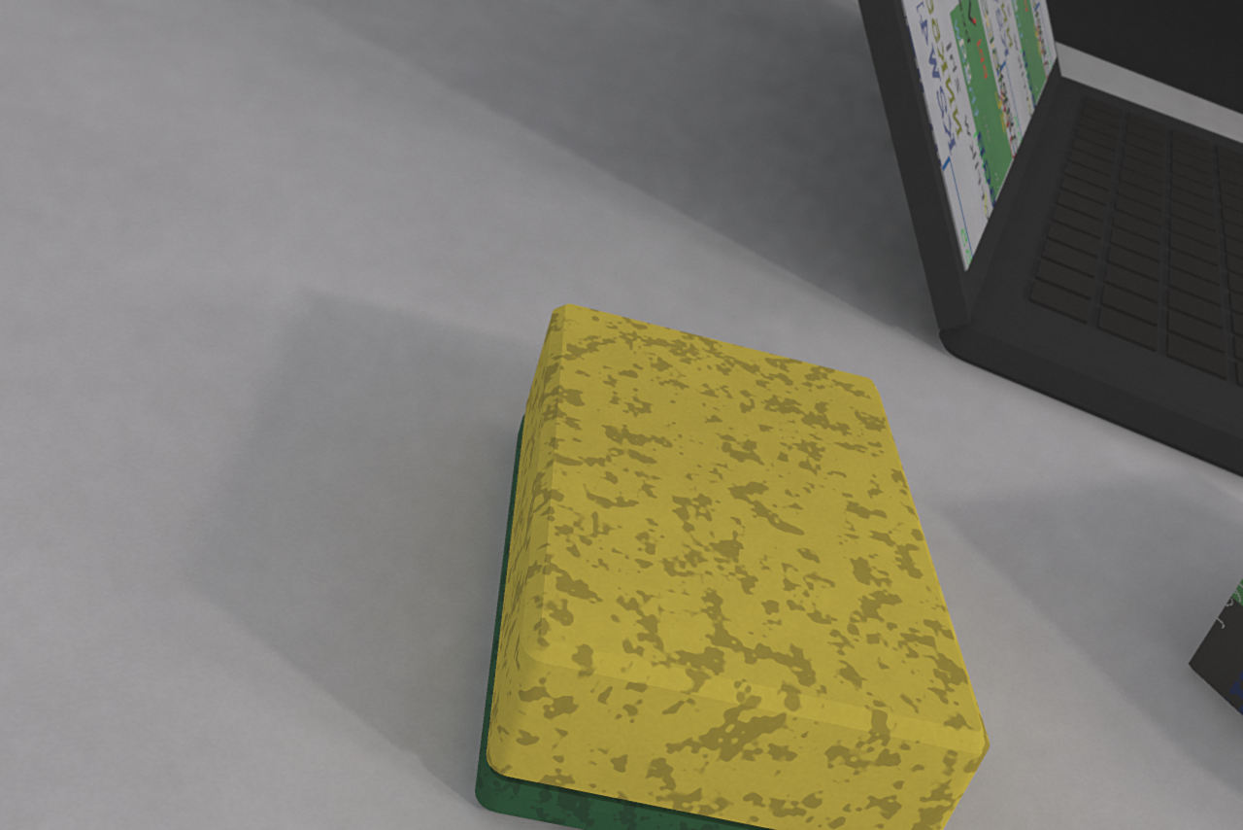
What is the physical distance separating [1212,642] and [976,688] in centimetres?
5.3

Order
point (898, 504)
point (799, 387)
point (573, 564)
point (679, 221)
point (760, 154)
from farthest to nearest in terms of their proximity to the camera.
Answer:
point (760, 154) > point (679, 221) > point (799, 387) > point (898, 504) > point (573, 564)

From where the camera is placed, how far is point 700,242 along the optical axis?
1.234ft

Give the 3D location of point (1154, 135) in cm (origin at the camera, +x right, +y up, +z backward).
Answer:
(21.8, 11.4, -56.8)

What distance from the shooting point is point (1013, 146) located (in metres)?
0.458

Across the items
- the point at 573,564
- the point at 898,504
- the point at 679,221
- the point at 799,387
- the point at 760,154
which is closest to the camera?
the point at 573,564

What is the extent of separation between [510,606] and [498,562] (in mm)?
34

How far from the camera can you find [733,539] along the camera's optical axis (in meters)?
0.204

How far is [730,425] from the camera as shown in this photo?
0.233 metres

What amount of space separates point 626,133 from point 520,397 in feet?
0.574

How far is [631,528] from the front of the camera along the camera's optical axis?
7.87 inches

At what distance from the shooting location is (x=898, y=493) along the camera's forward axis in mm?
229

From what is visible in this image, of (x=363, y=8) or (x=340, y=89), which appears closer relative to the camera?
(x=340, y=89)

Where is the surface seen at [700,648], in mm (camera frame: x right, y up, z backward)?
(10, -30, -181)

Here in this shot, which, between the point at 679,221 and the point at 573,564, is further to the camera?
the point at 679,221

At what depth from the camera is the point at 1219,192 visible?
1.716ft

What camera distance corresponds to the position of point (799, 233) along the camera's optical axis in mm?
402

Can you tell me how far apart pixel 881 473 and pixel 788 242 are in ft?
0.561

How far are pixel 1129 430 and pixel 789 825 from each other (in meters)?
0.199

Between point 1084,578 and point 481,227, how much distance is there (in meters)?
0.164

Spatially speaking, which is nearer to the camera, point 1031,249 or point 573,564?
point 573,564

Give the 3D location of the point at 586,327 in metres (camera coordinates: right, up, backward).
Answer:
(-0.006, 0.016, -0.249)

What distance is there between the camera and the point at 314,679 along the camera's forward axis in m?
0.200
